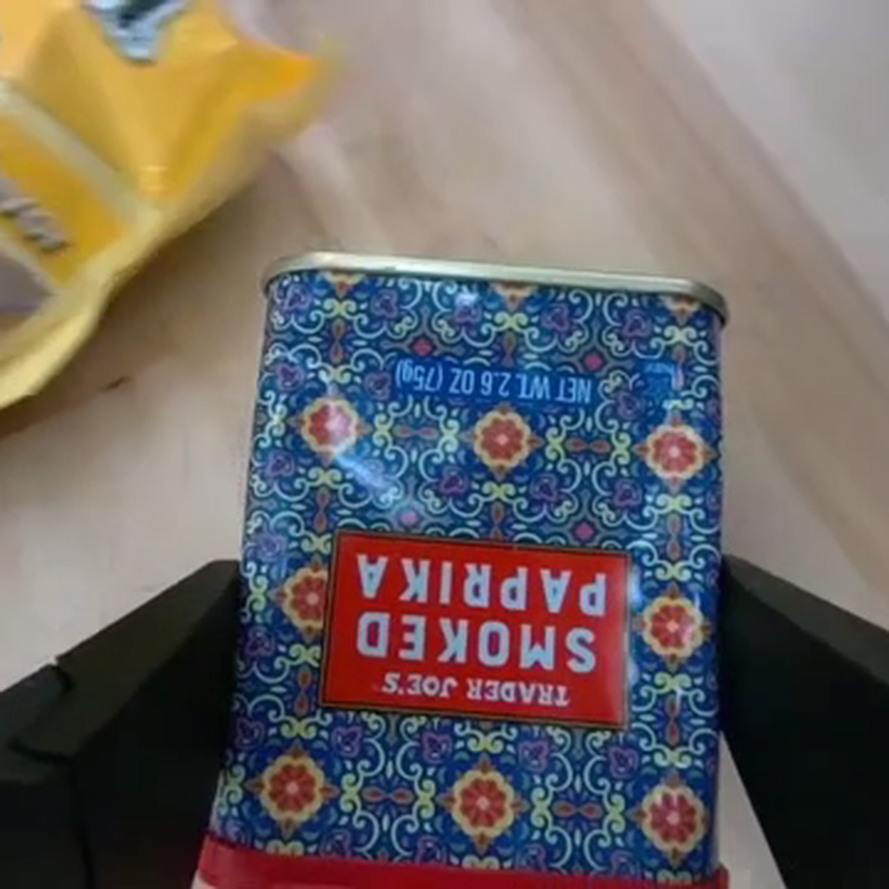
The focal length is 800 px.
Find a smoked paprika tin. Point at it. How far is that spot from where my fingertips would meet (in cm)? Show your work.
Where the fingertips would meet: pixel (476, 591), depth ≈ 11.0 cm
Smoked paprika tin: pixel (485, 556), depth ≈ 9.4 cm
Forward = object depth - fingertip depth = 9.4 - 11.0 = -1.6 cm
Right of the fingertips ≈ 0.0 cm
Down from the fingertips ≈ -0.7 cm
Total distance = sqrt(forward^2 + right^2 + down^2) = sqrt((-1.6)^2 + 0.0^2 + (-0.7)^2) = 1.7 cm
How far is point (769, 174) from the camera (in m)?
0.159
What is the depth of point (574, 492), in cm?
9.5
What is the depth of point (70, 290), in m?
0.128
